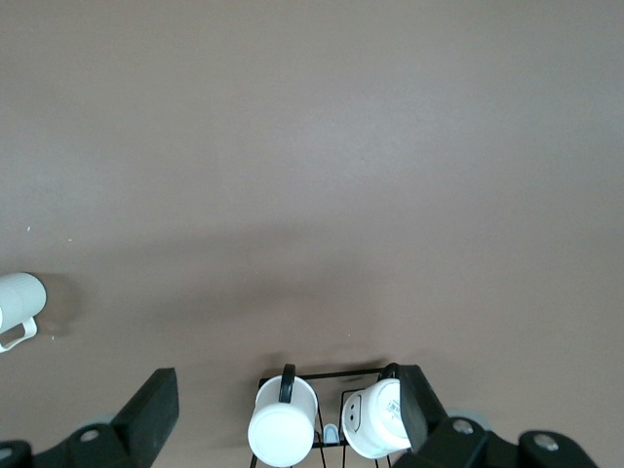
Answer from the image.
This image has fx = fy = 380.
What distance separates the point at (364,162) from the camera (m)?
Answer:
0.581 metres.
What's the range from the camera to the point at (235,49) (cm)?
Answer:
55.5 centimetres.
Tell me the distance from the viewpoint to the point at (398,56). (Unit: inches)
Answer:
21.9 inches.
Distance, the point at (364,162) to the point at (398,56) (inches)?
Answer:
6.4 inches.
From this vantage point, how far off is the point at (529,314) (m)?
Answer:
0.617 metres.
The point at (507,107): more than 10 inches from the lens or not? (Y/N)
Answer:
Y.
